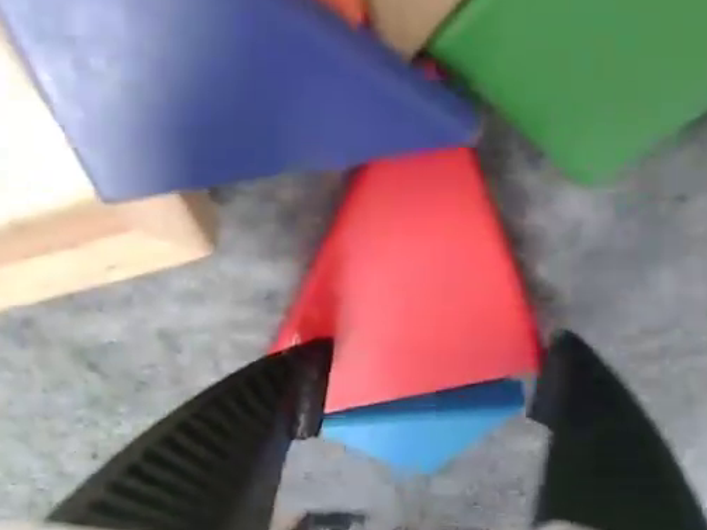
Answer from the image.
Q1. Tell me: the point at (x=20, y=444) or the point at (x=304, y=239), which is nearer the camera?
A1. The point at (x=304, y=239) is closest.

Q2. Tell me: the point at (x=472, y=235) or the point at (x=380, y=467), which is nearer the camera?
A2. The point at (x=472, y=235) is closest.

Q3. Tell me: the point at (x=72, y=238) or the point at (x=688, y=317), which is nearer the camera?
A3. The point at (x=72, y=238) is closest.

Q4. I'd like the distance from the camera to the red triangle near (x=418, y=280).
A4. I'd estimate 11.1 cm.

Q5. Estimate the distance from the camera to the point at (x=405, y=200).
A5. Around 9.8 cm.

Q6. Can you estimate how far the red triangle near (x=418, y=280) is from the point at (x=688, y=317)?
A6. About 5.7 cm apart.

